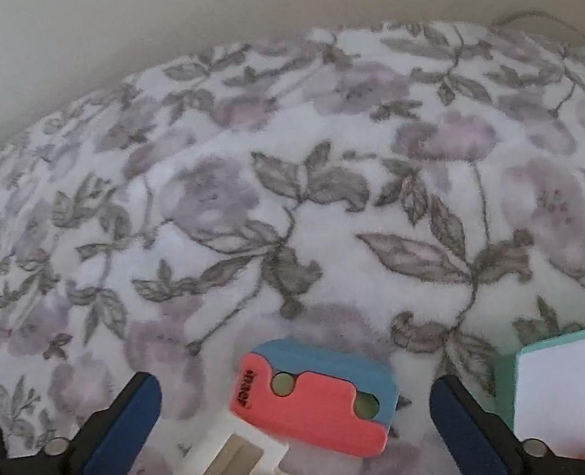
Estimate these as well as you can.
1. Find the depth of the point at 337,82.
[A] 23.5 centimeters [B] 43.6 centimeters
[A]
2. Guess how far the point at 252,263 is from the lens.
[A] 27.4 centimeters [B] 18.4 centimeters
[B]
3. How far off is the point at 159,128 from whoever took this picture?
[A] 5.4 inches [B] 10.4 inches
[B]
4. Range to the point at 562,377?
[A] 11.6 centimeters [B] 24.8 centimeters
[A]
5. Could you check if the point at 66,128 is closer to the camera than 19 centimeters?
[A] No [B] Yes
[A]
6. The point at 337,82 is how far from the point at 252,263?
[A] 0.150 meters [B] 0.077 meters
[A]
